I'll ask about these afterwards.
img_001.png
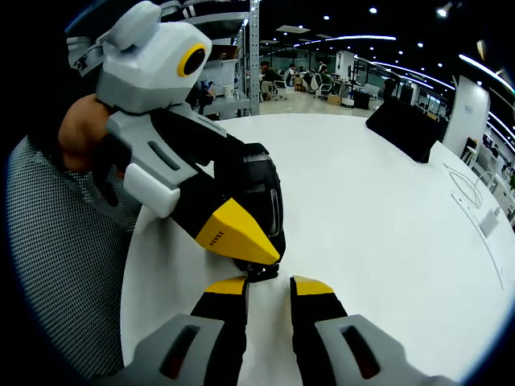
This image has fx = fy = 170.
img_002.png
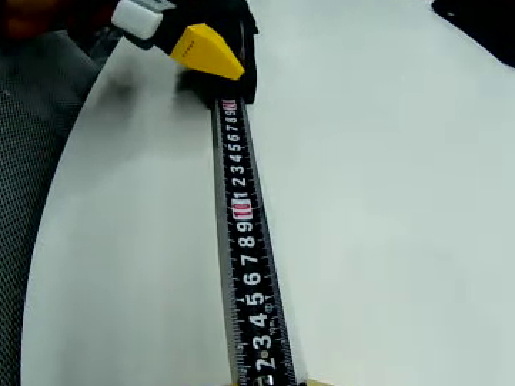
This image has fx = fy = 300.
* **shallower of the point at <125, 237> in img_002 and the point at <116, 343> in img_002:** The point at <116, 343> in img_002.
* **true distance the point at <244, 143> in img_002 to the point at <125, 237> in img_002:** 9 centimeters.
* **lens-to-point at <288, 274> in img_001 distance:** 13 centimeters.
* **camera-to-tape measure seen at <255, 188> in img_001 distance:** 11 centimeters.
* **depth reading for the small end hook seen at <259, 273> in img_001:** 12 centimeters.
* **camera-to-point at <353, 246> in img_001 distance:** 15 centimeters.
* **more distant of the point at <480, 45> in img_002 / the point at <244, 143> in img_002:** The point at <480, 45> in img_002.
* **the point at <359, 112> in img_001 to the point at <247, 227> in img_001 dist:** 476 centimeters.
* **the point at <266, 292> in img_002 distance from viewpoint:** 13 centimeters.
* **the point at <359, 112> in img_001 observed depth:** 351 centimeters.
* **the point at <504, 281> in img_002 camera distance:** 13 centimeters.
